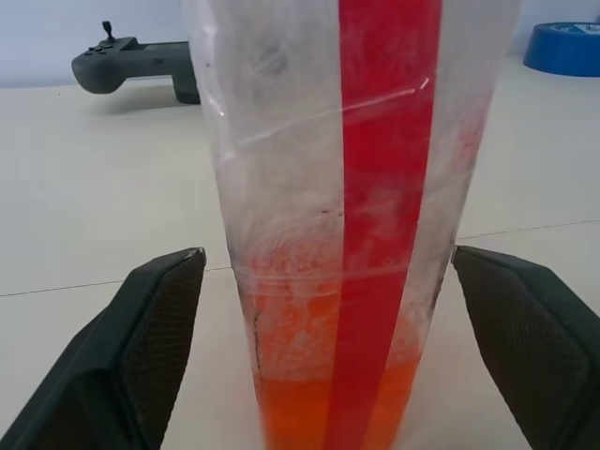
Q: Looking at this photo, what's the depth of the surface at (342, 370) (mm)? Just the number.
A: 80
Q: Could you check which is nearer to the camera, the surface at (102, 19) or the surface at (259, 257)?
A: surface at (259, 257)
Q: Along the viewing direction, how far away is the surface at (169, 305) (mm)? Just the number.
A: 75
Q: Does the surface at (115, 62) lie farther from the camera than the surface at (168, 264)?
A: yes
